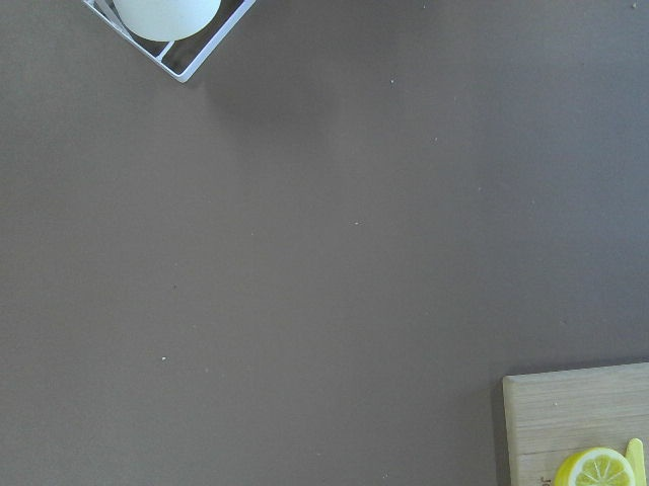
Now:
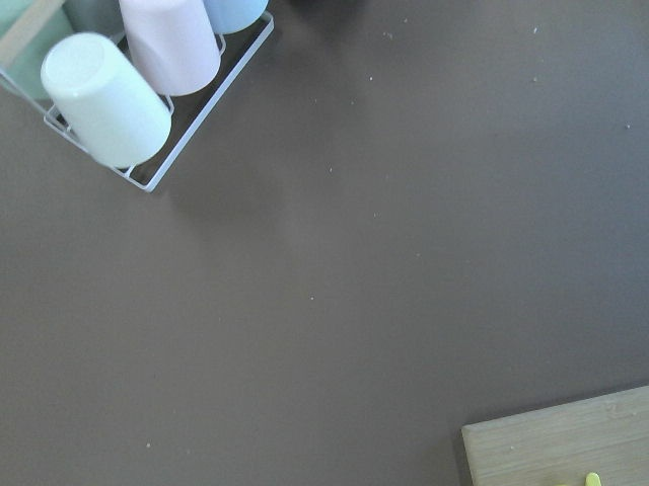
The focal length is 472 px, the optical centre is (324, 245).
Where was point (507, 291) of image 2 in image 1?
[571, 238]
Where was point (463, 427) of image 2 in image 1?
[506, 377]
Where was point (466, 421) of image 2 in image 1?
[510, 372]
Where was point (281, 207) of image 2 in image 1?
[332, 116]
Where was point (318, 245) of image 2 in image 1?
[370, 165]
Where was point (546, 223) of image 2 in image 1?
[624, 168]
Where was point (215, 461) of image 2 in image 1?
[236, 385]
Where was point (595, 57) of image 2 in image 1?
out of view
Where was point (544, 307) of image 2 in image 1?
[608, 260]
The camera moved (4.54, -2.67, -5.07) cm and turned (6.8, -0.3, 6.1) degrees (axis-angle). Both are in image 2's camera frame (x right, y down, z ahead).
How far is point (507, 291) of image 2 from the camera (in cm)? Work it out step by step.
Match in image 1: (571, 238)
Lens distortion: small
Corrected for the turn = (571, 238) rotated by (-6.8, 0.3, -6.1) degrees = (575, 268)
Shift in x = 575 - 507 = 68 px
Pixels from centre = 575 - 324 = 251 px
Depth = (focal length * move right - pixels from centre * move ahead) / shift = (472 * 4.54 - 251 * (-5.07)) / 68 = (2142.88 - (-1272.57)) / 68 = 3415.45 / 68 = 50.2 cm
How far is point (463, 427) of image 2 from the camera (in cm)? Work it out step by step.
Match in image 1: (506, 377)
Lens distortion: small
Corrected for the turn = (506, 377) rotated by (-6.8, 0.3, -6.1) degrees = (533, 419)
Shift in x = 533 - 463 = 70 px
Pixels from centre = 533 - 324 = 209 px
Depth = (focal length * move right - pixels from centre * move ahead) / shift = (472 * 4.54 - 209 * (-5.07)) / 70 = (2142.88 - (-1059.63)) / 70 = 3202.51 / 70 = 45.8 cm
